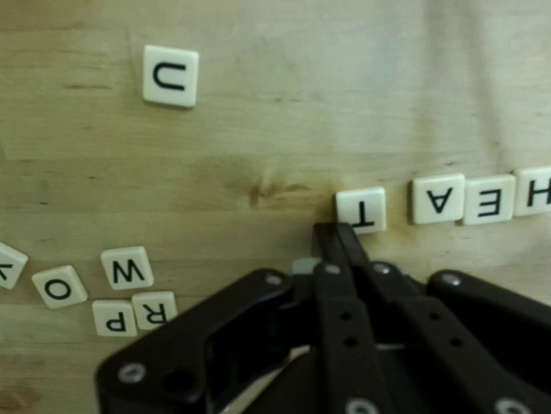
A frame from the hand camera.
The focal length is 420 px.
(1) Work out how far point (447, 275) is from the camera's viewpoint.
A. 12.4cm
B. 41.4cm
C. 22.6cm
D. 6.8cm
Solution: A
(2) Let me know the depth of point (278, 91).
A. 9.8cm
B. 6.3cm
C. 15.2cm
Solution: C
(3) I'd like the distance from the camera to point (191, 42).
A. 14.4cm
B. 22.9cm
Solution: A
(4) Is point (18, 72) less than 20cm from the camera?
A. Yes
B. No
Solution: A
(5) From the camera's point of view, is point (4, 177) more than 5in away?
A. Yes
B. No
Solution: A
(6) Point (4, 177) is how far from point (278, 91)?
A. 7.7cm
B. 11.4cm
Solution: B
